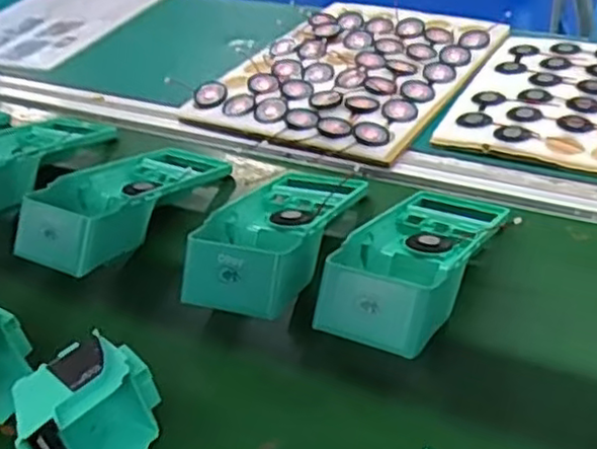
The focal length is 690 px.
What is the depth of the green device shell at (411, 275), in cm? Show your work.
Edges: (313, 328), (510, 210)
Physical size ≈ 16.8 cm
Apparent size = √((510 - 313)² + (328 - 210)²) = 230 px
Depth = focal length × physical size / apparent size = 690 × 16.8 / 230 = 50.4 cm
